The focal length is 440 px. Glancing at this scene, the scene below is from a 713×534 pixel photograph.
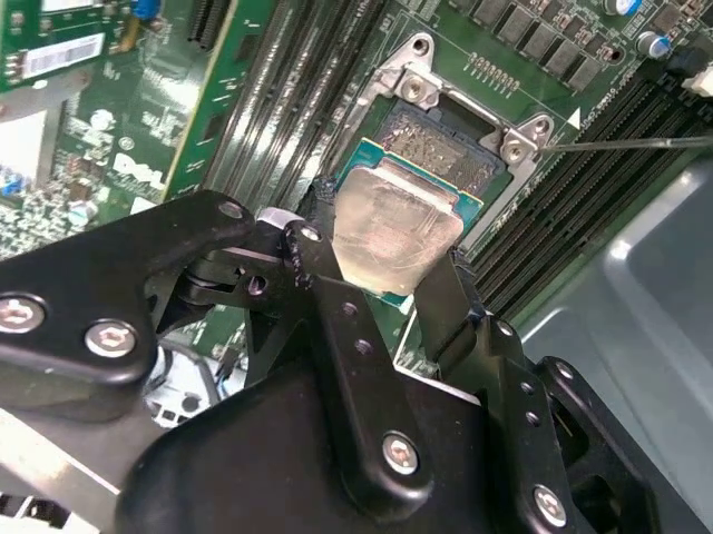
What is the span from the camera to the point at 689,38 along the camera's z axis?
147 mm

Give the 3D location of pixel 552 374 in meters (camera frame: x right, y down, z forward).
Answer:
(0.049, 0.027, 0.109)

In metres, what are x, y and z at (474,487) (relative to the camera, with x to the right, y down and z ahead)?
(0.020, 0.036, 0.072)

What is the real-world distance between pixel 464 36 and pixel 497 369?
4.55 inches

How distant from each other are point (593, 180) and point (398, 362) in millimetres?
132

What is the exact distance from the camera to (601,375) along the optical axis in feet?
0.573

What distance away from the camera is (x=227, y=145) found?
0.172 m

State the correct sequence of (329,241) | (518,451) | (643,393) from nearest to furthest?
(518,451)
(329,241)
(643,393)

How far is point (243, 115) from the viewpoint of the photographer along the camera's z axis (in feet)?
0.542

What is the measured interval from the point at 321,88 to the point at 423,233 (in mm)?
66

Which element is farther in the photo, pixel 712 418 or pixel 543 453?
pixel 712 418

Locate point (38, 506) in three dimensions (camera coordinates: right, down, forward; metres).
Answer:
(-0.152, 0.117, 0.211)

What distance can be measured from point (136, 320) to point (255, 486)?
0.096 ft

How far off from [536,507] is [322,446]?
0.109ft

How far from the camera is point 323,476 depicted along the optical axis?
61 millimetres

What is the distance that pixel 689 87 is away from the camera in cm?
14.7

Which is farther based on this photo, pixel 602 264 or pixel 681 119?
pixel 602 264

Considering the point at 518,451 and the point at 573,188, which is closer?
the point at 518,451

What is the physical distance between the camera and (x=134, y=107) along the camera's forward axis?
0.168 metres

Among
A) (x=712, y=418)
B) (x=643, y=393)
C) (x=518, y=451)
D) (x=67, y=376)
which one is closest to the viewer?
(x=67, y=376)

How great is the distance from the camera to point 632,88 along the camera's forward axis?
15.6 cm

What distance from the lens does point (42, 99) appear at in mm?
122
